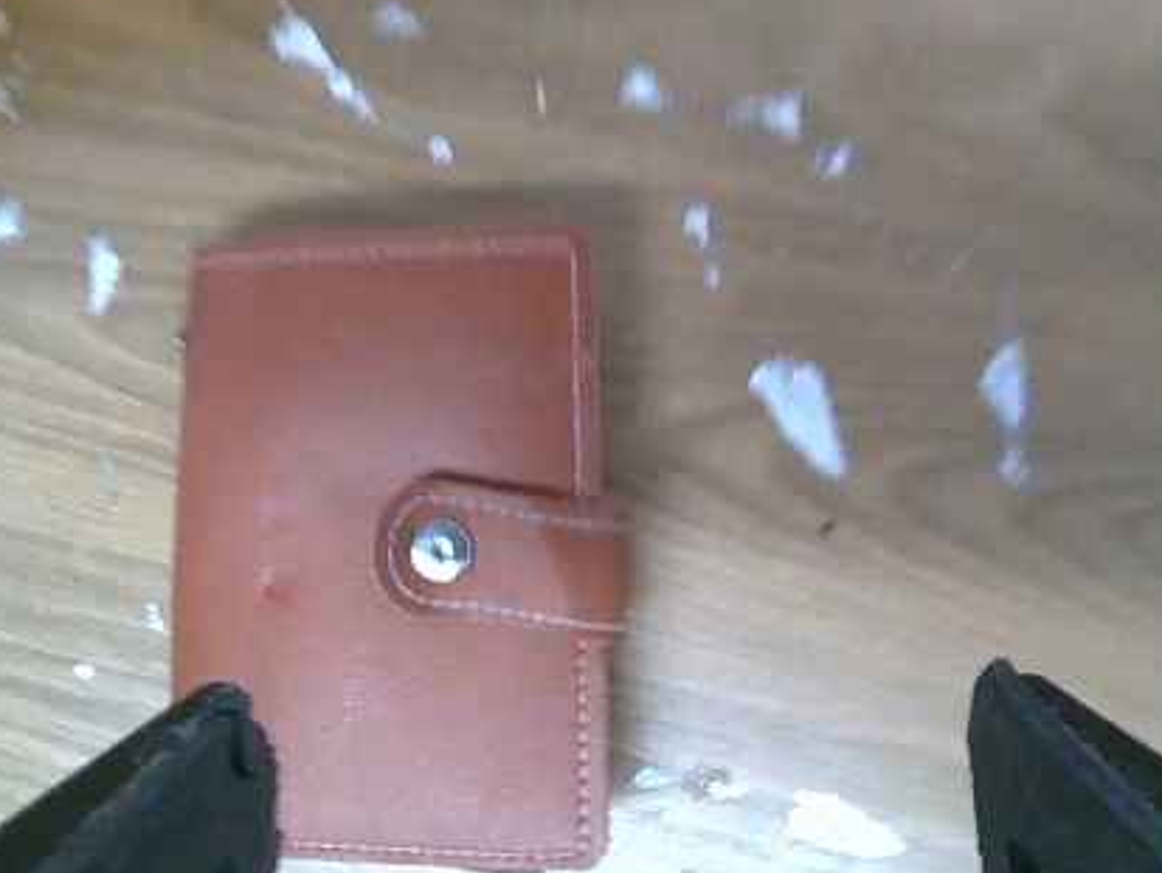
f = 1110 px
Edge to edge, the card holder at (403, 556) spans 3 inches.
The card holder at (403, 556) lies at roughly 7 inches from the camera.
